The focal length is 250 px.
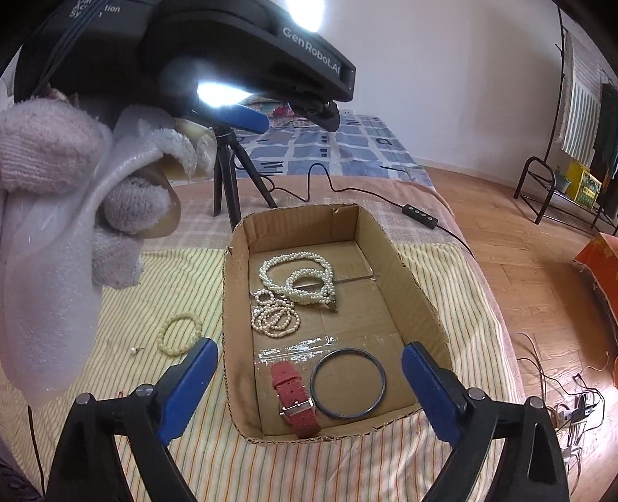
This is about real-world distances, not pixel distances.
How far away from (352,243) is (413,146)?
1488 millimetres

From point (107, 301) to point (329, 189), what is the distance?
1.515 feet

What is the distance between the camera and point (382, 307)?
26.8 cm

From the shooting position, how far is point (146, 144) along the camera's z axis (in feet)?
0.214

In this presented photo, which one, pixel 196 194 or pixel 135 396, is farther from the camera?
pixel 196 194

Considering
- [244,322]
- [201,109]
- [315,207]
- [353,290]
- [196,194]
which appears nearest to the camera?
[201,109]

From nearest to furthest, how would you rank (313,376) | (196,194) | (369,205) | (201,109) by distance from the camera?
(201,109)
(313,376)
(369,205)
(196,194)

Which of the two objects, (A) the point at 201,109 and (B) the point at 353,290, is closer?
(A) the point at 201,109

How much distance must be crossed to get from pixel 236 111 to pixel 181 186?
19.24 inches

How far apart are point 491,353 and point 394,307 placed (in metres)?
0.141

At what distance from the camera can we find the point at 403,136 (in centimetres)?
143.8

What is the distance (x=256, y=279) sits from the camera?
0.989 ft

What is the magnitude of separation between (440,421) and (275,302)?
228 mm

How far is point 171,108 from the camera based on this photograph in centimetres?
7.4

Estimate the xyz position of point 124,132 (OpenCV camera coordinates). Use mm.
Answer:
(-64, -43, 60)

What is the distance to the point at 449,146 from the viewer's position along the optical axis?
141.2 cm

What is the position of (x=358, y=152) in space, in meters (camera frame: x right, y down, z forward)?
(0.161, -0.327, 0.748)

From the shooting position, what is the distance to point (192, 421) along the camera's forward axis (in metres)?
0.172

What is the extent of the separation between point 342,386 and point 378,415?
45 mm

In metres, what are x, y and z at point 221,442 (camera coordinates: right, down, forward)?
(-0.080, 0.172, 0.161)

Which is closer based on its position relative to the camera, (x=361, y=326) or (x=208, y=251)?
(x=361, y=326)

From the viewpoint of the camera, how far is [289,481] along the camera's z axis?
13.5 centimetres

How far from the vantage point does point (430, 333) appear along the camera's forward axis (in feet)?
0.624
